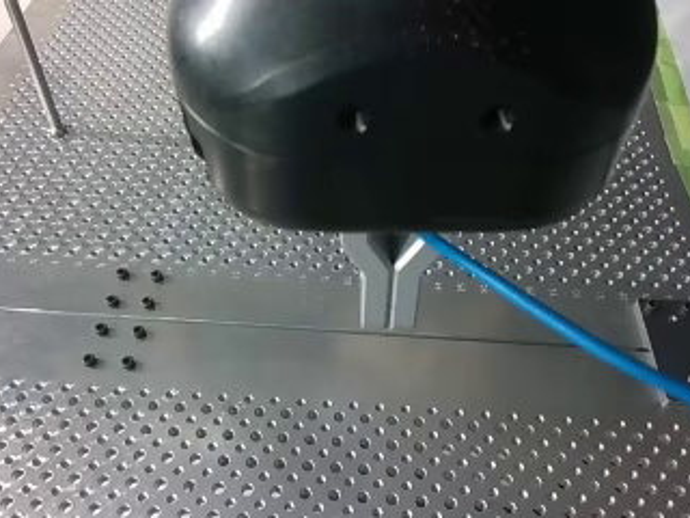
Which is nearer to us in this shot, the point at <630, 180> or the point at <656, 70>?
The point at <630, 180>

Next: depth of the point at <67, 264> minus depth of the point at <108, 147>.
-11.1 cm

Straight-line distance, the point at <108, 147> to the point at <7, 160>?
10.0 cm

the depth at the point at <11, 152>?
68.3 cm

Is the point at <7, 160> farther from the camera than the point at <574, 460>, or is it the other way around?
The point at <7, 160>

